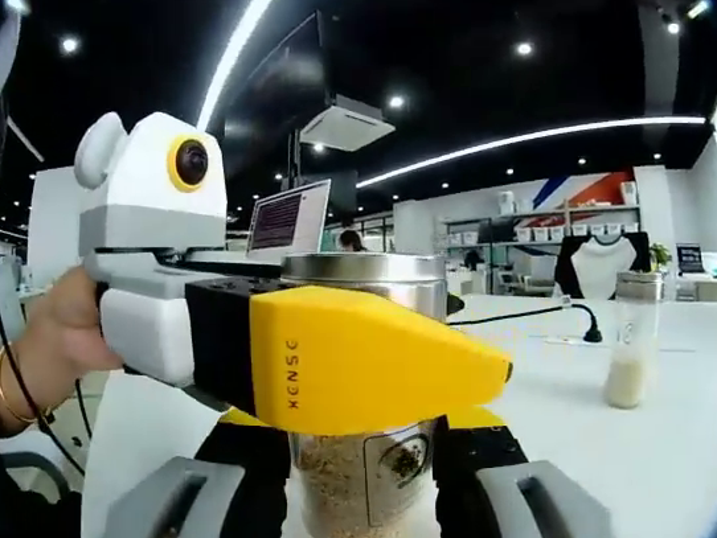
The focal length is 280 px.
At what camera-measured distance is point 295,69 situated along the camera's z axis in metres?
0.599

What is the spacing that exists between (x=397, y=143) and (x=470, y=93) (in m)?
1.634

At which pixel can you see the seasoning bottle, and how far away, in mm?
[365,483], 80 mm

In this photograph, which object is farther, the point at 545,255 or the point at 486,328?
the point at 545,255

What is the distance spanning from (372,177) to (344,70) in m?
2.904

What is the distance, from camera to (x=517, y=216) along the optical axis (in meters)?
4.484

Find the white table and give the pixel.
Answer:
[709, 448]

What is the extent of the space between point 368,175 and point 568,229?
388.7 cm

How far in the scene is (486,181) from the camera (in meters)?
5.005

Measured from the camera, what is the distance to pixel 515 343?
39.6 cm

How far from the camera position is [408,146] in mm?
4258

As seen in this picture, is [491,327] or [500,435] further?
[491,327]

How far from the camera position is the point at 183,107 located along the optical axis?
8.320 ft

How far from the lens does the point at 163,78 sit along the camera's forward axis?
1.914 metres

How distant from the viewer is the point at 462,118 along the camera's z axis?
3.296m

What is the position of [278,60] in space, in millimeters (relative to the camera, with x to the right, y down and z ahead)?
(-241, -634, 649)

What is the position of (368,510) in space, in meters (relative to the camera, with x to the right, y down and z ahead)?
(0.004, 0.096, 0.081)

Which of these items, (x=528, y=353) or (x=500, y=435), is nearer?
(x=500, y=435)

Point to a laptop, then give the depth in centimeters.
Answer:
(289, 217), 79.1 centimeters

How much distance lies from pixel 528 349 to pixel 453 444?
372 millimetres
